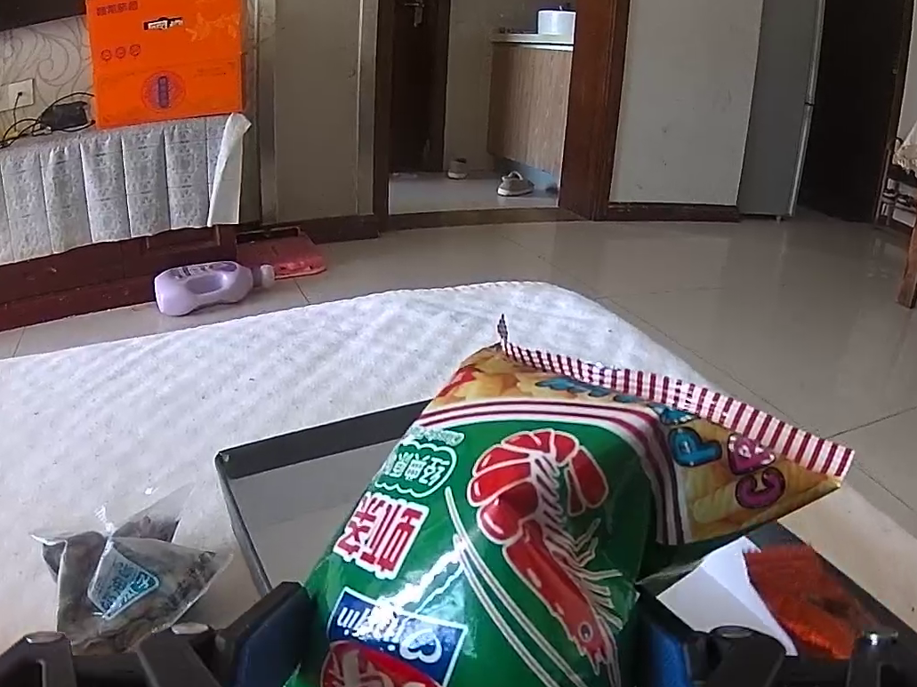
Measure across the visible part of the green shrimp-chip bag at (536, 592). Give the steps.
True size ≈ 6.4 cm
Edge pixels: (381, 466), (632, 670)
Size in pixels = √((632 - 381)² + (670 - 466)²) = 323 px
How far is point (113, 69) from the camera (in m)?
1.318
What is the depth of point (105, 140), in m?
1.380
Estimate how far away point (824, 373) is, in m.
1.547
